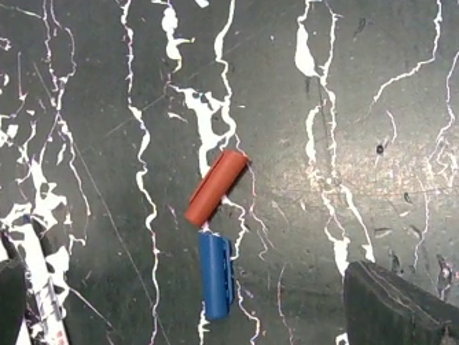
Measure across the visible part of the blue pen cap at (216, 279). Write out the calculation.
Actual size ≈ 4.0 cm
Edges: (214, 234), (219, 318)
Size in the image = sqrt((219 - 214)^2 + (318 - 234)^2) = 84 px
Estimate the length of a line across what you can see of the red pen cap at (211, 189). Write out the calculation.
Actual size ≈ 4.1 cm
Edges: (189, 221), (238, 153)
Size in the image = sqrt((238 - 189)^2 + (221 - 153)^2) = 84 px
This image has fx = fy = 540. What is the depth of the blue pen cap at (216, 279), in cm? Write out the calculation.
Distance = focal length * actual size / size in the image = 540 * 4.0 / 84 = 25.7 cm
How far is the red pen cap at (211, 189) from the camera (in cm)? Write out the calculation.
Distance = focal length * actual size / size in the image = 540 * 4.1 / 84 = 26.4 cm
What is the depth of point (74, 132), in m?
0.299
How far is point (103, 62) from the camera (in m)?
0.296
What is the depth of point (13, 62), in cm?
31.3
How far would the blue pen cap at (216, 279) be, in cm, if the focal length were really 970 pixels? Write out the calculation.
Distance = focal length * actual size / size in the image = 970 * 4.0 / 84 = 46.2 cm
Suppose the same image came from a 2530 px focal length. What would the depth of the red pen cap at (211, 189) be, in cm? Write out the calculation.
Distance = focal length * actual size / size in the image = 2530 * 4.1 / 84 = 123.5 cm
